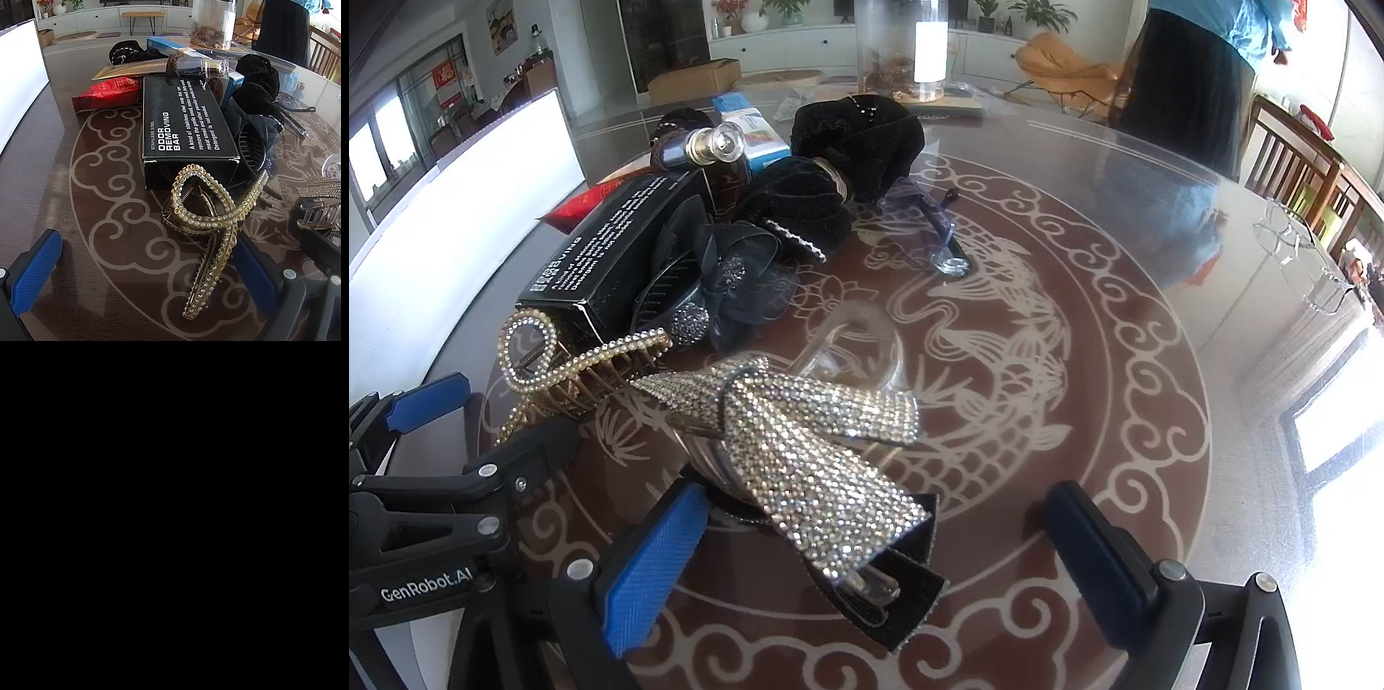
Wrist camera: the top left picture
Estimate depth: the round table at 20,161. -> The round table at 20,161 sits about 13.7 centimeters away.
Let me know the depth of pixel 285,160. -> It's about 17.1 centimeters away.
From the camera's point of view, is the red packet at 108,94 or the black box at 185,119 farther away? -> It's the red packet.
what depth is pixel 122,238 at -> Looks like 11.2 centimeters.
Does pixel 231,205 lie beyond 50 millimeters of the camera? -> Yes.
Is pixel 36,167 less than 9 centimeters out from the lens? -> No.
